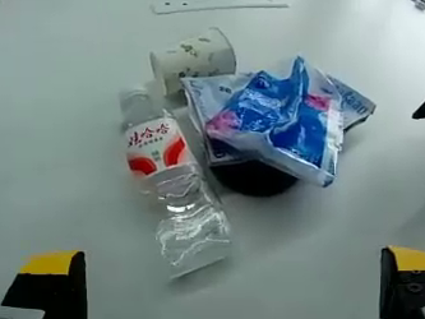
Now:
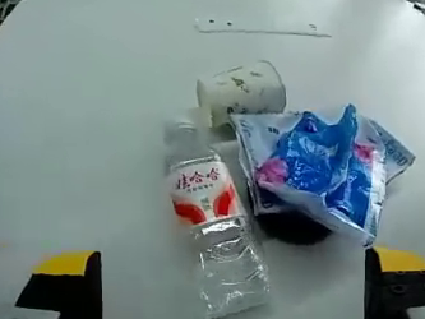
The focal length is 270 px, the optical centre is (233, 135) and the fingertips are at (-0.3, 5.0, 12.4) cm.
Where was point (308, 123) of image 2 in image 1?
[259, 80]
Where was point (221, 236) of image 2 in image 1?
[173, 185]
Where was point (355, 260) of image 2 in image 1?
[317, 206]
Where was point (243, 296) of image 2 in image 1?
[205, 250]
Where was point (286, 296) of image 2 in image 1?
[252, 249]
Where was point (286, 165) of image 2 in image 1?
[236, 115]
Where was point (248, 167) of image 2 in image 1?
[198, 122]
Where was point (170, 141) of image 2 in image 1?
[125, 109]
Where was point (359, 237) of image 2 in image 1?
[315, 177]
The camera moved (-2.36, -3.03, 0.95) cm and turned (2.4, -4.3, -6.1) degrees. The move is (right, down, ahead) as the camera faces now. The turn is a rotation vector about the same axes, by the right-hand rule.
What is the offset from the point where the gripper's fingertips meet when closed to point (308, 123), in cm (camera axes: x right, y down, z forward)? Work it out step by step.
In image 1: (259, 80)
Lens distortion: small
With the camera's turn undone = (259, 80) rotated by (-2.4, 4.3, 6.1) degrees = (284, 95)
Parallax in y = 95 − 123 = -28 px
Pixels from centre = 95 − 135 = -40 px
Depth = (focal length × move down − pixels from centre × move ahead) / parallax = (270 × (-3.03) − (-40) × 0.95) / (-28) = (-818.1 − (-38)) / (-28) = -780.1 / (-28) = 27.9 cm
Right of the camera ≈ 8.0 cm
Down from the camera ≈ -1.3 cm
Offset = (right, down, depth) − fingertips = (8.0, -1.3, 27.9) − (-0.3, 5.0, 12.4) = (8.3, -6.3, 15.5) cm
Is that point where the fingertips would close? no
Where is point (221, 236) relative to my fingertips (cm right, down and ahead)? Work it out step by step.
In image 1: (173, 185)
Lens distortion: too large to triangulate
Depth by eye ≈ 17.1 cm
Right of the camera ≈ -0.8 cm
Down from the camera ≈ 6.8 cm
Offset = (right, down, depth) − fingertips = (-0.8, 6.8, 17.1) − (-0.3, 5.0, 12.4) = (-0.5, 1.8, 4.7) cm
Is that point where the fingertips would close? no
